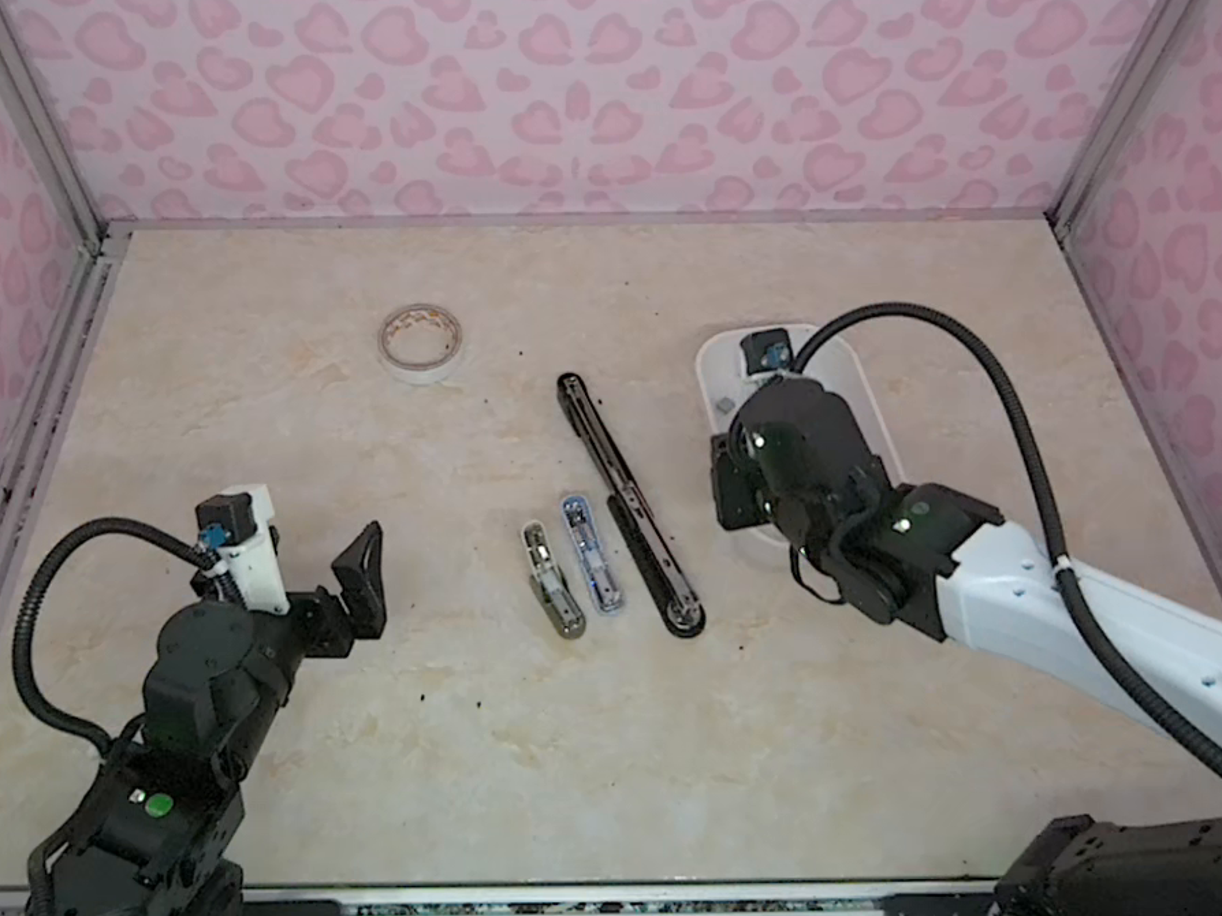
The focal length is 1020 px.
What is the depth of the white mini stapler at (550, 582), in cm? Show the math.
Edges: (522, 526), (579, 639)
Actual span: about 11.3 cm
Span in the image = sqrt((579 - 522)^2 + (639 - 526)^2) = 127 px
Depth = focal length * actual span / span in the image = 1020 * 11.3 / 127 = 90.8 cm
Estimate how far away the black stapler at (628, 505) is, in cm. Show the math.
Edges: (561, 372), (694, 638)
Actual span: about 28.8 cm
Span in the image = sqrt((694 - 561)^2 + (638 - 372)^2) = 297 px
Depth = focal length * actual span / span in the image = 1020 * 28.8 / 297 = 98.9 cm
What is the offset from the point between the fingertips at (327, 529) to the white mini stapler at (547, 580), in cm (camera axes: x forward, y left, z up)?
9.6, -17.9, -6.6
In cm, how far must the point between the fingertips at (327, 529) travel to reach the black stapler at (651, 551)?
30.0
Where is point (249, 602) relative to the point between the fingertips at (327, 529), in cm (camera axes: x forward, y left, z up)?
-8.9, 3.9, -3.3
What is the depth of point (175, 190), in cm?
123.8
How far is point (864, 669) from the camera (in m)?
0.89
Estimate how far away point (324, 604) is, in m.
0.72
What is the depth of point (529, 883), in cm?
79.4
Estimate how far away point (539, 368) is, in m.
1.09
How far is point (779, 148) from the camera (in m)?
1.19
